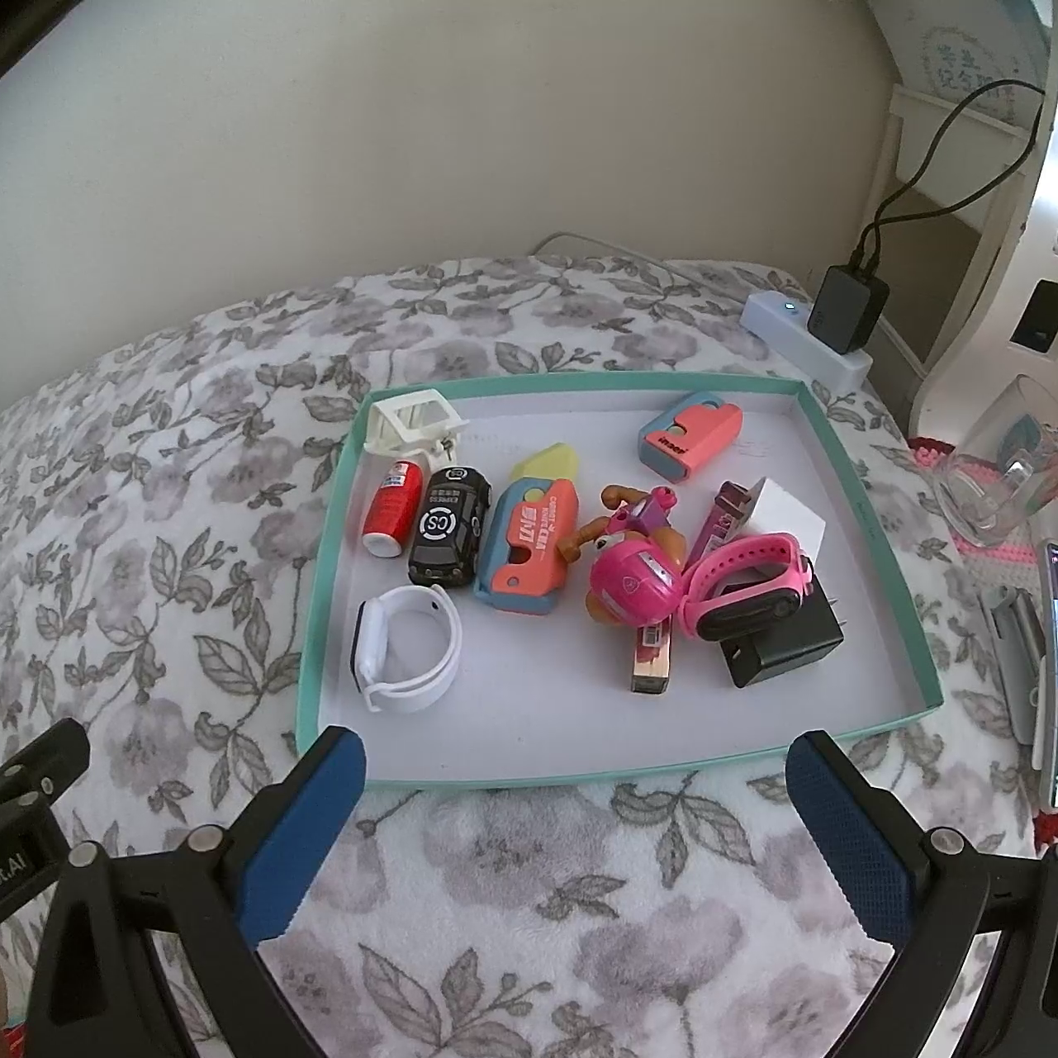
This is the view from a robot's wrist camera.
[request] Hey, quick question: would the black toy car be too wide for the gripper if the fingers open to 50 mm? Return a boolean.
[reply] false
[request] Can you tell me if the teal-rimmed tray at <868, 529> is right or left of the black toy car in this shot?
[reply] right
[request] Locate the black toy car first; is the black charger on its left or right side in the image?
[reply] right
